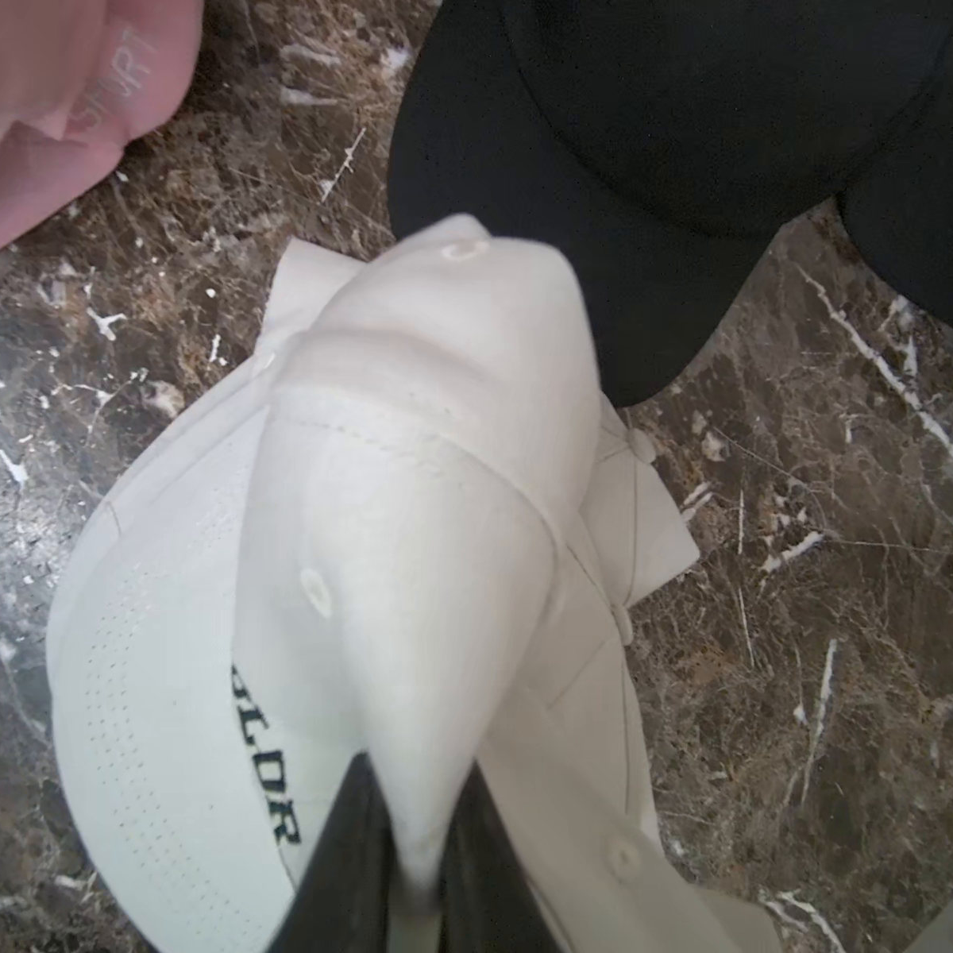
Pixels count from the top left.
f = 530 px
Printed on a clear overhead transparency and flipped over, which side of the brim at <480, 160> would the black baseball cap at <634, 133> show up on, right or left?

left

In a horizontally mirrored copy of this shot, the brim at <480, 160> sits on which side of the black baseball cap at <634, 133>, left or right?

right

